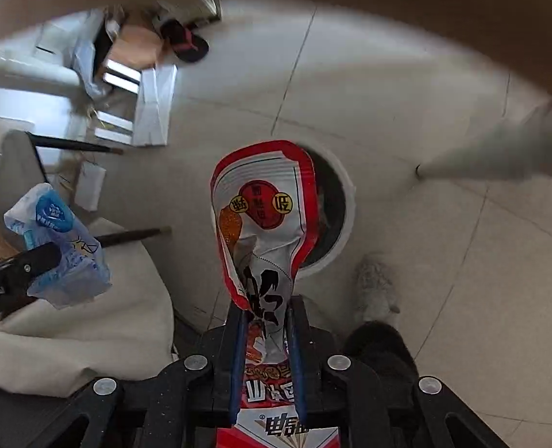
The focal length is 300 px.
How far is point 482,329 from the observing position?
0.648 meters

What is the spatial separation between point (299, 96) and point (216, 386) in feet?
2.532

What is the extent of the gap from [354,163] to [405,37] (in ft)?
1.316

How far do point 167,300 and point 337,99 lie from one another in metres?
0.689

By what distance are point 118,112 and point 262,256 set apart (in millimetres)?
1027

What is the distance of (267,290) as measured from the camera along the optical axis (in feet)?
0.339

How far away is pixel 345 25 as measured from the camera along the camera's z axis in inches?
27.05

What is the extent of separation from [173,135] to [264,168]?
0.839 meters

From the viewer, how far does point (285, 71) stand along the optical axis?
742mm

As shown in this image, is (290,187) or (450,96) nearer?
(290,187)

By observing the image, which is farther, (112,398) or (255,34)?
(255,34)

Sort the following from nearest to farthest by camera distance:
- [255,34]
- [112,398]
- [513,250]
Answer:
1. [112,398]
2. [513,250]
3. [255,34]

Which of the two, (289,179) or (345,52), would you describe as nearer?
(289,179)

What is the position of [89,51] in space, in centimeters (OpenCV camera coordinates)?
(-56.4, -53.6, 67.4)

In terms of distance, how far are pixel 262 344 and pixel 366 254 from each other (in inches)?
25.95

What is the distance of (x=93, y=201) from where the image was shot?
917 mm

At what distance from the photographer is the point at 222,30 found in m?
0.779

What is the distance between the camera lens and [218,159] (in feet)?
2.648

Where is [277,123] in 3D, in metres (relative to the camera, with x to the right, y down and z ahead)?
(0.004, -0.265, 0.758)

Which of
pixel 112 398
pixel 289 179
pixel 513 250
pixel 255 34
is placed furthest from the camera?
pixel 255 34

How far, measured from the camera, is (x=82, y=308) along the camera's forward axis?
1.723ft

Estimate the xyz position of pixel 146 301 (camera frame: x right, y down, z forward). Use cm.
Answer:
(-32.6, 19.7, 69.3)

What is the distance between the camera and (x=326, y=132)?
72.7 cm
